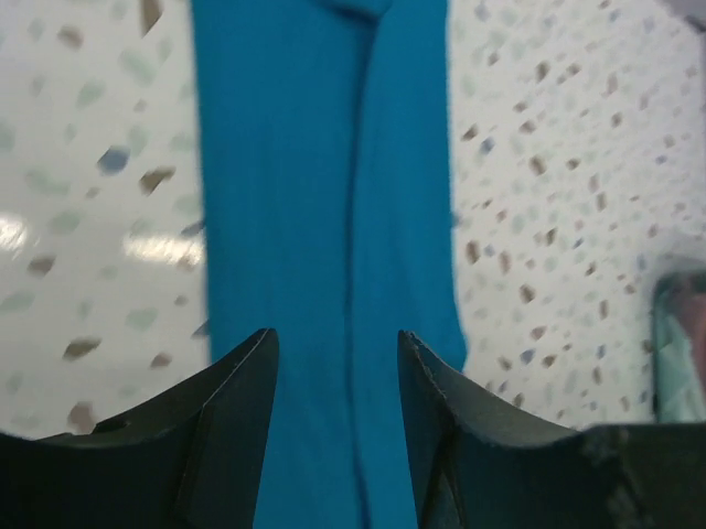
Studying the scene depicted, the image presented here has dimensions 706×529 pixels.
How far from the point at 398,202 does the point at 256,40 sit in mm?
144

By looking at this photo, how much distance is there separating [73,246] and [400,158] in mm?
220

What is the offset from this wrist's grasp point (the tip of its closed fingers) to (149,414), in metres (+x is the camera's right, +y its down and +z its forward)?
(-0.030, 0.002, -0.071)

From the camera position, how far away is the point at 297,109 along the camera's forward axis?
285mm

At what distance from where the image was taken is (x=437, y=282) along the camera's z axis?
33.6cm

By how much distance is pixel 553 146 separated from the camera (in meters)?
0.435

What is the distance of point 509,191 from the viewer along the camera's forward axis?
39.3 cm

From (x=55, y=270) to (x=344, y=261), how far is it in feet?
0.534

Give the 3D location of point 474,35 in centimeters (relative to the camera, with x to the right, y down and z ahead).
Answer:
(10.4, -21.0, 38.6)

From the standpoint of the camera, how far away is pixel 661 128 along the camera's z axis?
566 mm

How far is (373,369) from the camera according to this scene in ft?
0.977

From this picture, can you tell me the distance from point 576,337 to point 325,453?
0.291 meters

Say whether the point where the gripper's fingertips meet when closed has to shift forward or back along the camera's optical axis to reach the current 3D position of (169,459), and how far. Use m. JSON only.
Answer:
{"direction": "back", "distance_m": 0.087}

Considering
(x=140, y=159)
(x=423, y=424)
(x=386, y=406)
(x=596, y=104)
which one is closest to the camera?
(x=423, y=424)

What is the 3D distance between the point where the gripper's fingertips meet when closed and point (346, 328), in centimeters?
14.2

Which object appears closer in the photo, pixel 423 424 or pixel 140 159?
pixel 423 424

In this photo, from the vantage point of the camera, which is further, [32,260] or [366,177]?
[366,177]

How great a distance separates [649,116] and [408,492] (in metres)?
0.551

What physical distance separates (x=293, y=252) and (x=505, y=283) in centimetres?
20.4

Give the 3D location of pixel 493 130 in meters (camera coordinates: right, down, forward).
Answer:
(0.121, -0.125, 0.389)

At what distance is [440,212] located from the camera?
0.343 m

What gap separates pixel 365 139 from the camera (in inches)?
12.24

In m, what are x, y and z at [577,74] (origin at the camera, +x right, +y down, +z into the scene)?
(0.240, -0.214, 0.470)

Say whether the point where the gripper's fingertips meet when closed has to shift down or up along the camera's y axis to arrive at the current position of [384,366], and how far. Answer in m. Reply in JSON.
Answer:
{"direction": "down", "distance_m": 0.045}

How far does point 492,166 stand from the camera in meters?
0.385

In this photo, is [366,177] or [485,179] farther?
[485,179]

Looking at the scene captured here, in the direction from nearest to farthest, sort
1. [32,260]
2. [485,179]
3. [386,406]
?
1. [32,260]
2. [386,406]
3. [485,179]
